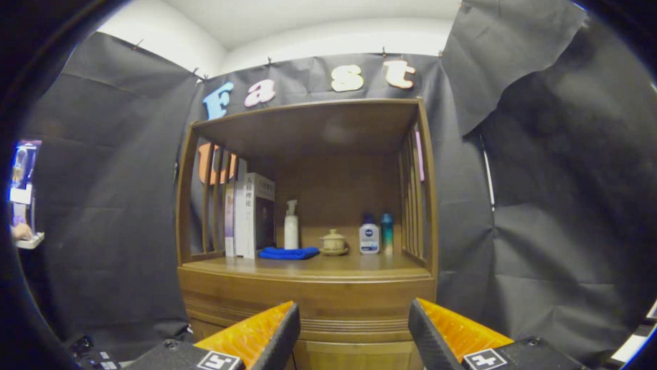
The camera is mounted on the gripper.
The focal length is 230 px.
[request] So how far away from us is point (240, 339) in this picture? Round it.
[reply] approx. 8 cm
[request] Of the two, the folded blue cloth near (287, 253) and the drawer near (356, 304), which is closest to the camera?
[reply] the drawer
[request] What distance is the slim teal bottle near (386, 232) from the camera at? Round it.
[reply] approx. 69 cm
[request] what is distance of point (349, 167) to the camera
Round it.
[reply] approx. 78 cm
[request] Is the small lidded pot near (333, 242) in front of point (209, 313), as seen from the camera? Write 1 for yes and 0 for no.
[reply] 0
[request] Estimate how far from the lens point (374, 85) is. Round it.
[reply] approx. 120 cm
